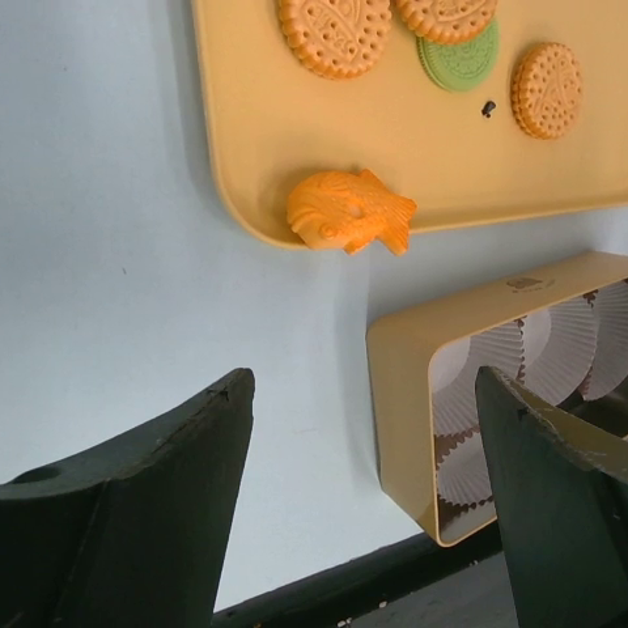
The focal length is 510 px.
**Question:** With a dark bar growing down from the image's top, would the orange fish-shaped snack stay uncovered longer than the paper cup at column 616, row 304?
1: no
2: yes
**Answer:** 1: no

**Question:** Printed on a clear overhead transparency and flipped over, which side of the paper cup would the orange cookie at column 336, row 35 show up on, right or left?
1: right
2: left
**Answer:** 1: right

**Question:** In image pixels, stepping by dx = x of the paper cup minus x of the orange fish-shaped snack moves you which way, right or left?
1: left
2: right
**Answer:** 2: right

